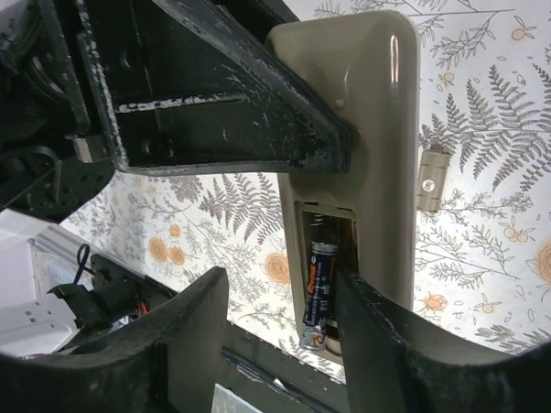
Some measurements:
jaw tip to the small battery at pixel (323,251) distance - 1.9cm
